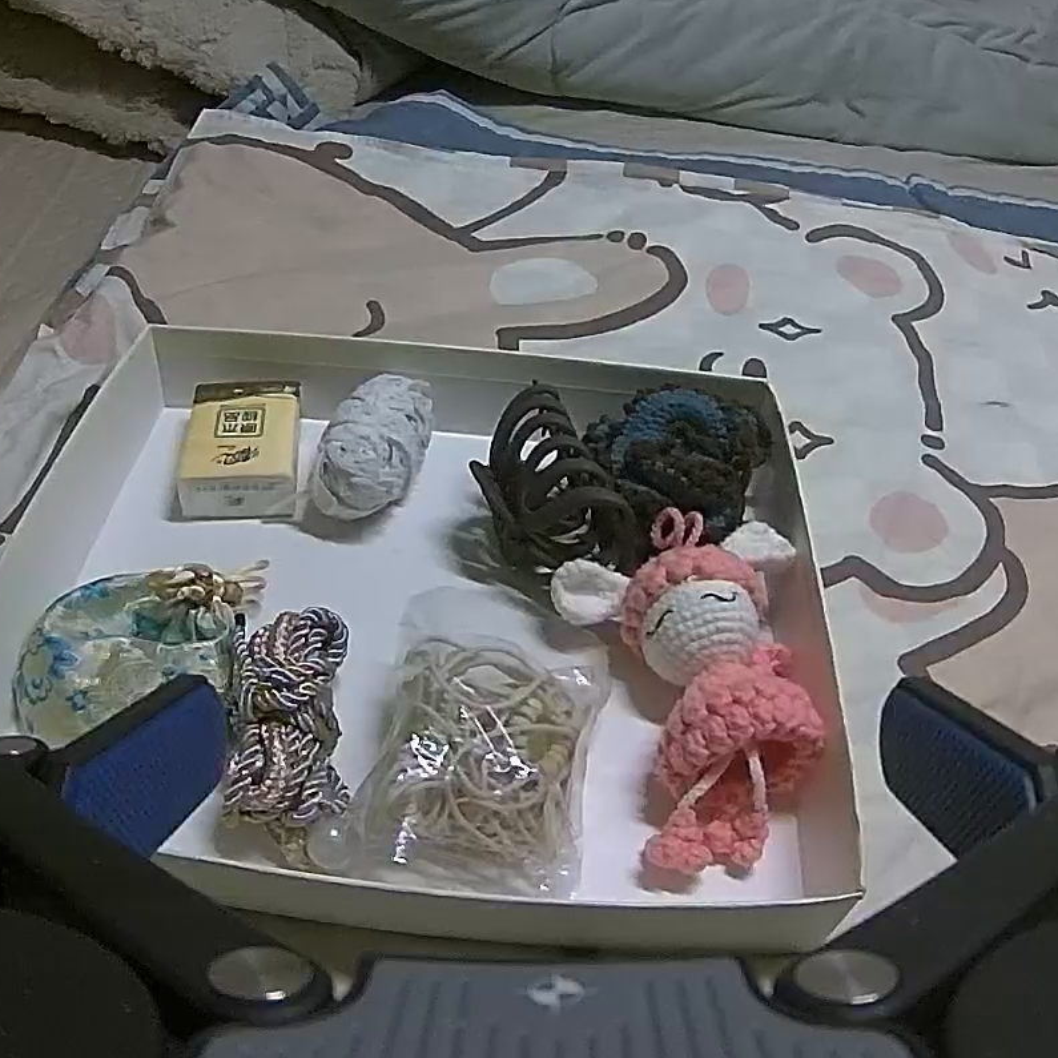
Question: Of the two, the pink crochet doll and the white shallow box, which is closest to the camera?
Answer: The pink crochet doll

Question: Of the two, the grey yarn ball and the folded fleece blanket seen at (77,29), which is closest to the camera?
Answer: The grey yarn ball

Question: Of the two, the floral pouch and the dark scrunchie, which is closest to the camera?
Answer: The floral pouch

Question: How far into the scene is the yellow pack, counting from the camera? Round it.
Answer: Approx. 44 cm

